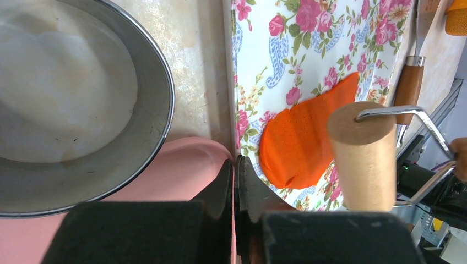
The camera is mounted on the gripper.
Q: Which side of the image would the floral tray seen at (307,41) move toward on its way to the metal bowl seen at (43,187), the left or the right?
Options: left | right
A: left
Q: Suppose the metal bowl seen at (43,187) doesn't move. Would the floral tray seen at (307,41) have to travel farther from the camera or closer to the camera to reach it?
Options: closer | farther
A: closer
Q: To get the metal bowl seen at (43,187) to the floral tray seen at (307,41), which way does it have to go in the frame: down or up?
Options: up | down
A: up
